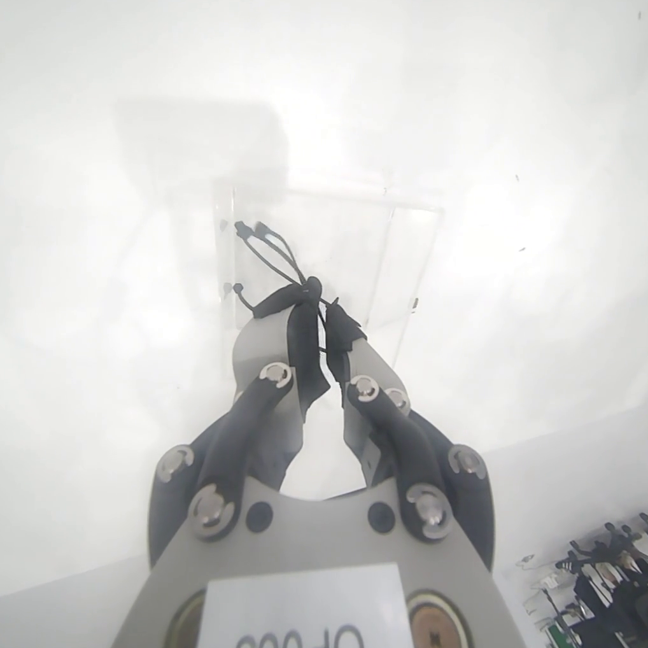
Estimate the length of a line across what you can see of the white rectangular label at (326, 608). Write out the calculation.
True size ≈ 3.4 cm
Edges: (202, 608), (405, 608)
Apparent size = 405 - 202 = 203 px
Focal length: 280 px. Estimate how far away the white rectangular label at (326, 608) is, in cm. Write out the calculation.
Distance from the camera = focal length · true size / apparent size = 280 · 3.4 / 203 = 4.7 cm
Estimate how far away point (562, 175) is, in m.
0.17
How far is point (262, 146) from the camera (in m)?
0.13
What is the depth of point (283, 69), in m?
0.12
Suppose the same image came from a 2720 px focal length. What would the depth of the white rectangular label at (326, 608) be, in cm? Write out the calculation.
Distance from the camera = focal length · true size / apparent size = 2720 · 3.4 / 203 = 45.6 cm
